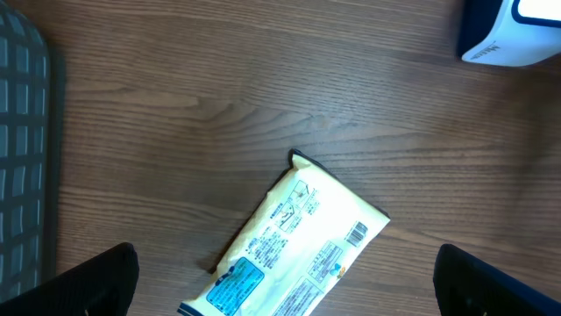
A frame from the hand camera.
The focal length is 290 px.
The hand is nearer to either the grey slatted basket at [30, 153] or the barcode, and that one is the barcode.
With respect to the gripper tips, the lateral displacement of the snack packet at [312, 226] is 3cm right.
For the fingertips to be even with the snack packet, the arm must advance 18cm.
